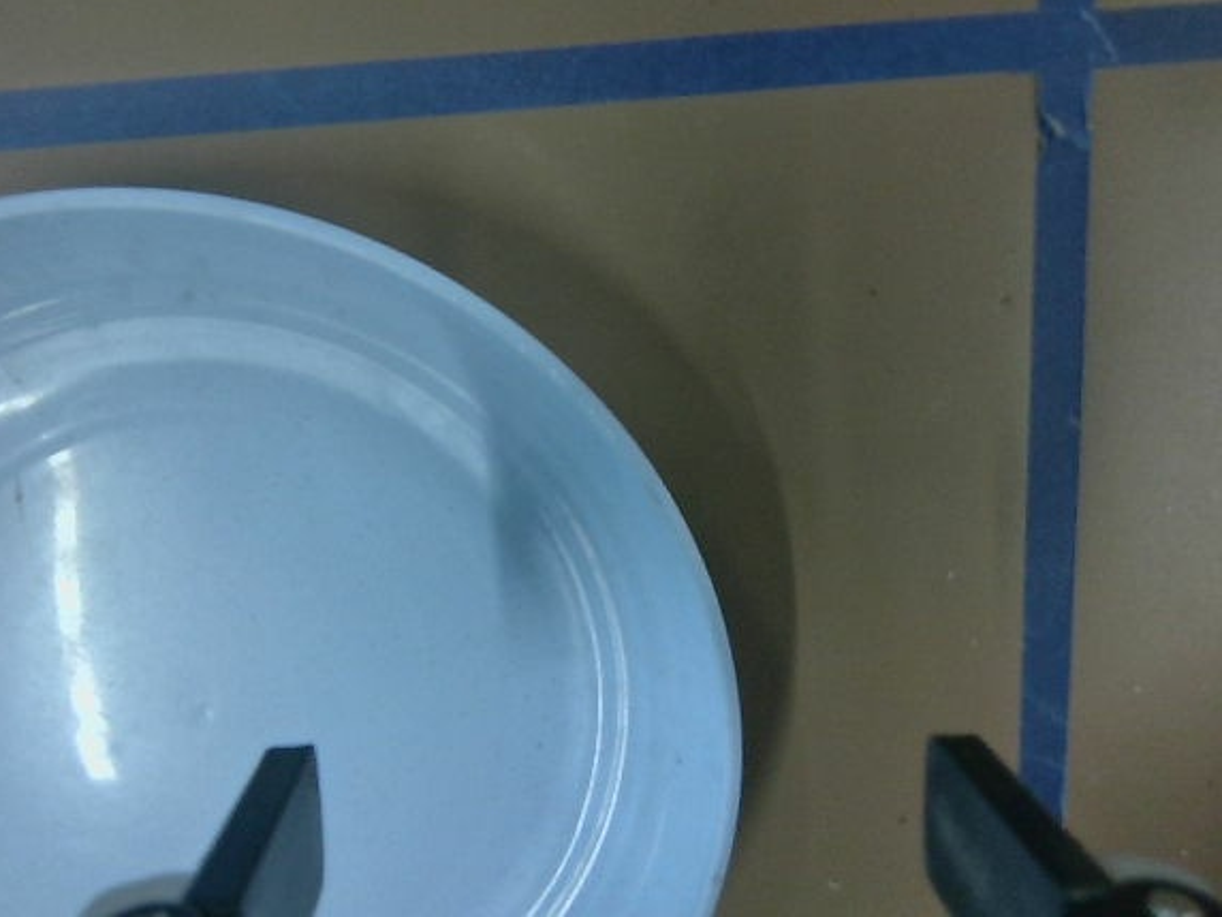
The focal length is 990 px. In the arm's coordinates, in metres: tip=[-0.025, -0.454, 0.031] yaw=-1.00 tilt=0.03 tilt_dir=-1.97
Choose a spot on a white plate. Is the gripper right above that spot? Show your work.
White plate: at (218, 488)
Where the gripper would land: (602, 685)
Offset right in the picture ≈ -0.071 m
Offset up in the picture ≈ 0.040 m
Picture right, in the arm's axes = (cos(yaw), sin(yaw)) = (cos(-1.00), sin(-1.00)) = (0.540, -0.841)
Picture up, in the arm's axes = (-sin(yaw), cos(yaw)) = (0.841, 0.540)
Move = offset right × picture right + offset up × picture up = -0.071 × (0.540, -0.841) + 0.040 × (0.841, 0.540) = (-0.005, 0.081) m
New position = tip + move = (-0.025, -0.454) + (-0.005, 0.081) = (-0.030, -0.373) m
Distance to move = √((-0.005)² + 0.081²) = 0.081 m
Lined up (within 0.02 m)? 0.081 ≥ 0.02, so no
